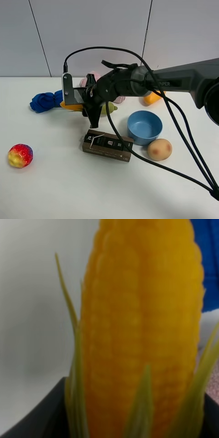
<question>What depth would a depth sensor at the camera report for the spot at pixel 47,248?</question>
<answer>approximately 0.172 m</answer>
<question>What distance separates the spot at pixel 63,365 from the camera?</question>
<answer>approximately 0.177 m</answer>
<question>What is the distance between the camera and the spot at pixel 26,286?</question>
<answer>approximately 0.165 m</answer>
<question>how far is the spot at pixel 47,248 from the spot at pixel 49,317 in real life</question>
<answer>approximately 0.043 m</answer>
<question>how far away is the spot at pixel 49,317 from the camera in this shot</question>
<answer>approximately 0.172 m</answer>
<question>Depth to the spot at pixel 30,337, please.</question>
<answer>approximately 0.166 m</answer>
